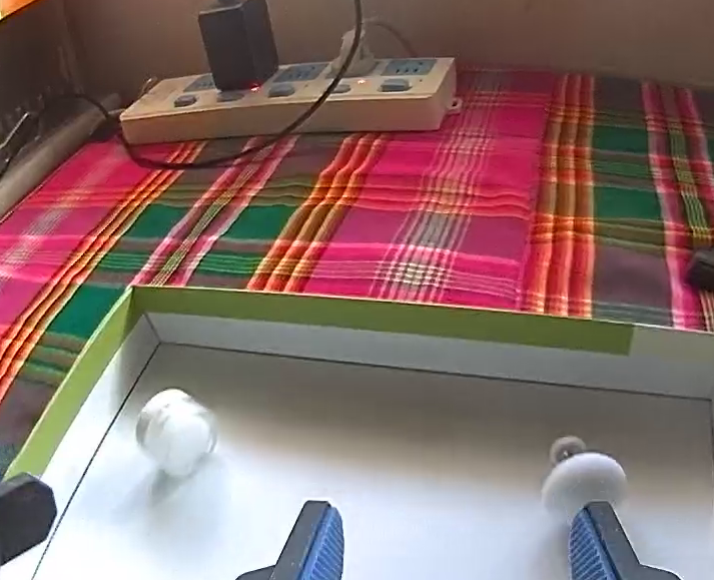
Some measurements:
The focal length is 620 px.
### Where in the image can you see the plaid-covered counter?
column 417, row 212

